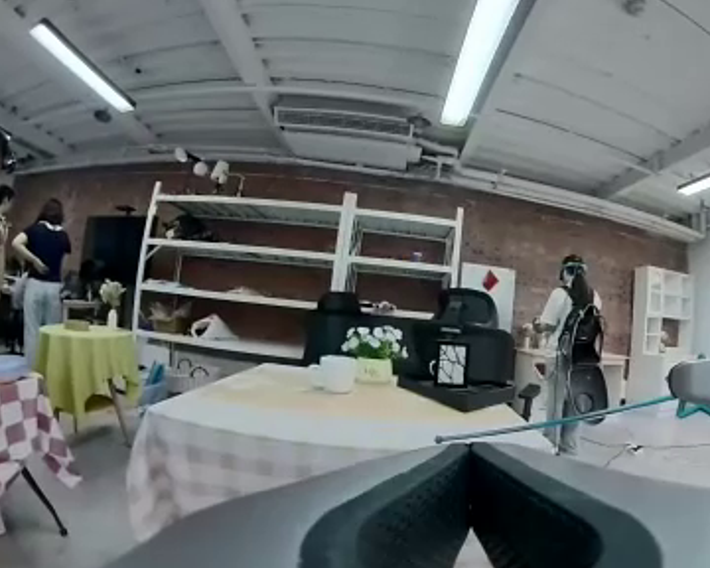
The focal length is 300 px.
The distance between the camera and the cup seen at (338, 371) comes out to 0.81 meters.
The distance between the lens and point (432, 296) is 3.04 meters.
Between point (480, 66) and point (699, 352), the greater distance from the camera belongs to point (699, 352).
From the camera's viewpoint, the farther of point (389, 426) and point (541, 259) is point (541, 259).
Between point (227, 253) and point (576, 46), the lens is nearest to point (576, 46).
The estimated distance from the cup seen at (338, 371) to point (480, 66) is 1.80 meters.
A straight line from point (576, 46) to point (432, 296) would be 2.53 meters long.
